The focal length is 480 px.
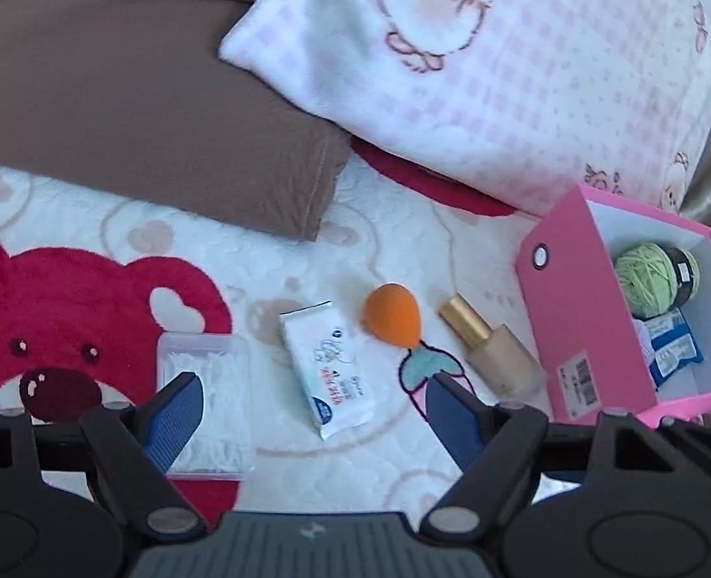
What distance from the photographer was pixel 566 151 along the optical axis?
0.455 meters

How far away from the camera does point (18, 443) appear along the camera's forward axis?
70 mm

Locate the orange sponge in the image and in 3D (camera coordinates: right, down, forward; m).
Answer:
[393,314], at (0.027, 0.018, 0.346)

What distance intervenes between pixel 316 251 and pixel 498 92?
0.677 feet

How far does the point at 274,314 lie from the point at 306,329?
30 millimetres

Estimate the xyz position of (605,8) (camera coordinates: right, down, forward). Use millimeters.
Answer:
(268, -283, 384)

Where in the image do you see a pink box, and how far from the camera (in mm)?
[572,310], 377 mm

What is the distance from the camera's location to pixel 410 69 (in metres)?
0.320

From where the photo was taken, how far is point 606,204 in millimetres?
408

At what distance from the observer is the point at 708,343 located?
47.2 cm

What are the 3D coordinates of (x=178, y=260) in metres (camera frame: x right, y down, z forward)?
(-0.126, -0.020, 0.327)

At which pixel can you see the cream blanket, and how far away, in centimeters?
(62,207), 30.5 centimeters

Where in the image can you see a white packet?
[329,371]

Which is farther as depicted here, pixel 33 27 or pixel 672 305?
pixel 672 305

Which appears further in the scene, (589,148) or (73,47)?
(589,148)

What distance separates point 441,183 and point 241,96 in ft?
0.740

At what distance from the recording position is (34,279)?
275 mm

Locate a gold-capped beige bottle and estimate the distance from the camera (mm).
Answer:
[489,352], 370 mm

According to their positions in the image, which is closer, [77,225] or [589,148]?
[77,225]

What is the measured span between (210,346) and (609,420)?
0.245 meters

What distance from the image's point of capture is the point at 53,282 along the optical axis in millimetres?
280

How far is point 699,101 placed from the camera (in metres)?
0.498
